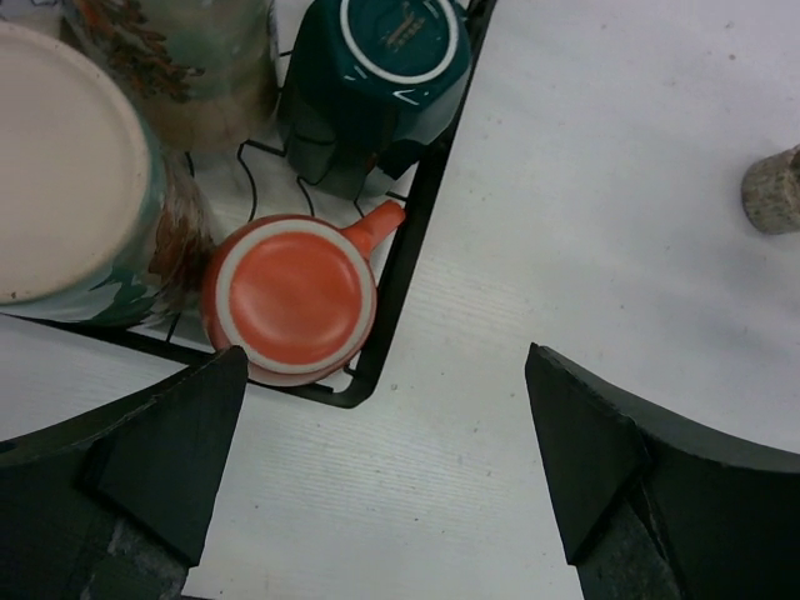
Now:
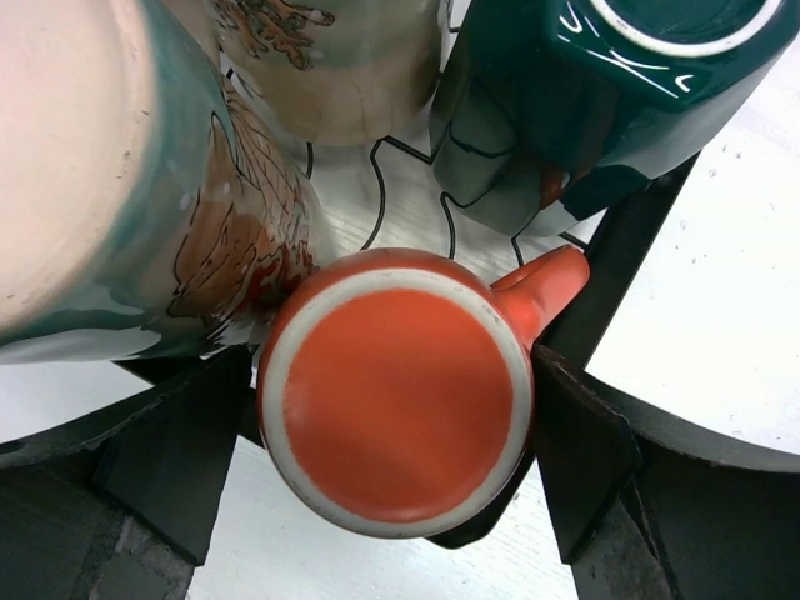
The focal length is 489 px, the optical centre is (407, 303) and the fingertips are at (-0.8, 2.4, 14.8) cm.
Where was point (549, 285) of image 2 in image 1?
[376, 222]
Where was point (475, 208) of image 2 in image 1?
[323, 184]
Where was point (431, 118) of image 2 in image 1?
[278, 122]
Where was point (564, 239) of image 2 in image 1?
[388, 196]
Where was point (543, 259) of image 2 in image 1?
[374, 211]
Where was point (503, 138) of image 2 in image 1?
[329, 134]
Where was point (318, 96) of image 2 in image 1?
[193, 120]
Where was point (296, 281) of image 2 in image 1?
[206, 254]
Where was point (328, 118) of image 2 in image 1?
[199, 133]
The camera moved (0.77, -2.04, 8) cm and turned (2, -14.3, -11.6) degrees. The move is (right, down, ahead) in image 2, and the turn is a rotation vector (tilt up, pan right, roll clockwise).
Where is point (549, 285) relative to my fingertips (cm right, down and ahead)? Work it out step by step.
Match in image 1: (376, 222)
Lens distortion: small
With the camera's turn undone = (376, 222) rotated by (-2, 14.3, 11.6) degrees = (514, 246)
Parallax in y = 246 - 285 = -39 px
Pixels from centre = 246 - 303 = -57 px
Depth = (focal length * move down - pixels from centre * move ahead) / parallax = (489 * (-2.04) - (-57) * 8) / (-39) = (-997.56 - (-456)) / (-39) = -541.56 / (-39) = 13.9 cm
Right of the camera = (x - centre x) * depth / focal length = (549 - 407) * 13.9 / 489 = 4.0 cm
Down from the camera = (y - centre y) * depth / focal length = (285 - 303) * 13.9 / 489 = -0.5 cm
From the fingertips = (right, down, depth) - fingertips = (4.0, -0.5, 13.9) - (-0.8, 2.4, 14.8) = (4.8, -2.9, -0.9) cm
Would the fingertips close on that exact spot? no
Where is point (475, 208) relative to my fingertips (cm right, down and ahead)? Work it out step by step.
Match in image 1: (323, 184)
Lens distortion: small
With the camera's turn undone = (323, 184) rotated by (-2, 14.3, 11.6) degrees = (469, 201)
Parallax in y = 201 - 208 = -7 px, too small to triangulate
Depth by eye ≈ 19.7 cm
Right of the camera = (x - centre x) * depth / focal length = (475 - 407) * 19.7 / 489 = 2.7 cm
Down from the camera = (y - centre y) * depth / focal length = (208 - 303) * 19.7 / 489 = -3.8 cm
From the fingertips = (right, down, depth) - fingertips = (2.7, -3.8, 19.7) - (-0.8, 2.4, 14.8) = (3.5, -6.2, 4.9) cm
Would the fingertips close on that exact spot? no
